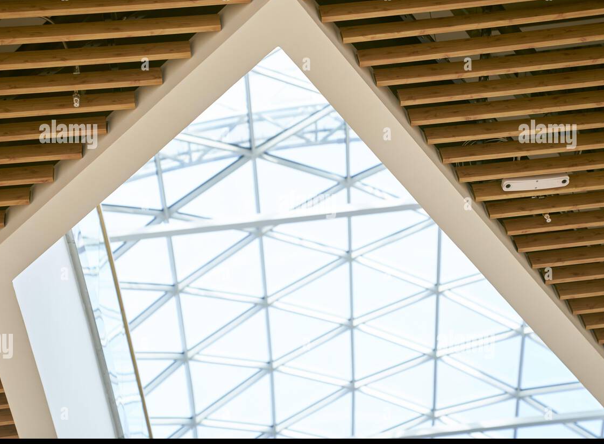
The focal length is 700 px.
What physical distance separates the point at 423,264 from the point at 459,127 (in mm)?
12661

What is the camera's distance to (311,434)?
72.7 ft

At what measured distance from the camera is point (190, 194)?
16.6 meters

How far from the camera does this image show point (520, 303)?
7700 mm

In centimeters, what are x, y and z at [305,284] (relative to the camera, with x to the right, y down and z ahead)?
(9, 165, 1855)

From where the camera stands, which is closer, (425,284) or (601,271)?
(601,271)

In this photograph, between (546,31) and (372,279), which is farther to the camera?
(372,279)

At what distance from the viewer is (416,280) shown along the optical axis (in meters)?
19.1

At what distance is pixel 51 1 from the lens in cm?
558

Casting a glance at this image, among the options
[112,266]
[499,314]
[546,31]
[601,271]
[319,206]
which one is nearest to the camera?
[546,31]

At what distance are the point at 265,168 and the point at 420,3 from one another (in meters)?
11.1

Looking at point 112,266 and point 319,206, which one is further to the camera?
point 319,206

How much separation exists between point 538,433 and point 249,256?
488 inches

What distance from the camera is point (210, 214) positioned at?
55.7ft

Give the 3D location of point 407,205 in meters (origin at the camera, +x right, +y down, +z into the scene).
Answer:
(2.47, -0.38, 16.49)

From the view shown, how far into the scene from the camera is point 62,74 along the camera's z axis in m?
6.05

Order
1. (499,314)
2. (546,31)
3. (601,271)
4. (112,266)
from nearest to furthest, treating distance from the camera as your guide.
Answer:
(546,31) < (601,271) < (112,266) < (499,314)

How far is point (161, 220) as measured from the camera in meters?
16.7

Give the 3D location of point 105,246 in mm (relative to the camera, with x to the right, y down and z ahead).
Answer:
(-2774, 353, 9931)

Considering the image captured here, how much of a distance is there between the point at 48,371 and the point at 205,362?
11636 millimetres

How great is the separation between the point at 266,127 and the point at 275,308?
529 cm

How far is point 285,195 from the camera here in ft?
55.9

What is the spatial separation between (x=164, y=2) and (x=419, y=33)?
2079mm
